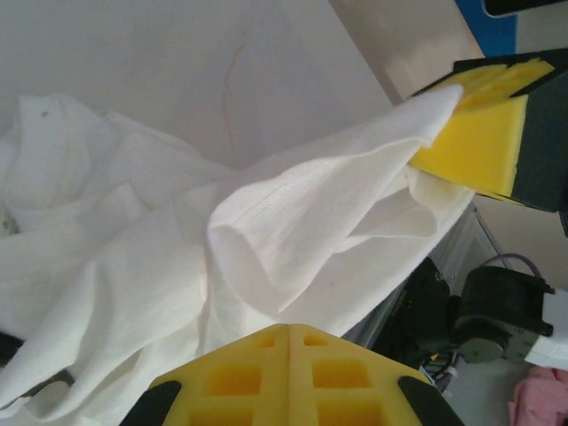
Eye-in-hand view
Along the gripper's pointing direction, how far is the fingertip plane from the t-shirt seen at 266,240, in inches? 2.3 in
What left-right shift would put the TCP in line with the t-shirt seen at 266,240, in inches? 0.4 in to the left
